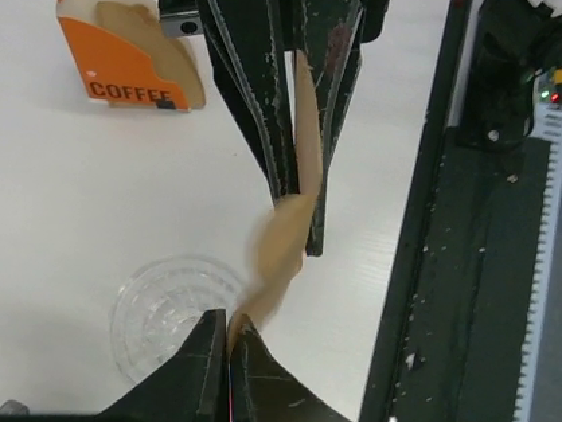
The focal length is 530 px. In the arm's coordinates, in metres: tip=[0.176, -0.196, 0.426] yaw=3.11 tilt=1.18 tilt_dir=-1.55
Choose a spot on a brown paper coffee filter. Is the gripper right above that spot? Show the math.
Brown paper coffee filter: pixel (278, 249)
Where the gripper would land: (276, 397)
Offset right in the image ≈ 0.016 m
Offset up in the image ≈ 0.022 m
Image right, in the arm's axes = (cos(yaw), sin(yaw)) = (cos(3.11), sin(3.11)) = (-1.000, 0.032)
Image up, in the arm's axes = (-sin(yaw), cos(yaw)) = (-0.032, -1.000)
Move = offset right × image right + offset up × image up = 0.016 × (-1.000, 0.032) + 0.022 × (-0.032, -1.000) = (-0.017, -0.021) m
Goal = tip + move = (0.176, -0.196) + (-0.017, -0.021) = (0.159, -0.217) m
Length of the move = √((-0.017)² + (-0.021)²) = 0.027 m
Lined up (within 0.02 m)? 0.027 ≥ 0.02, so no
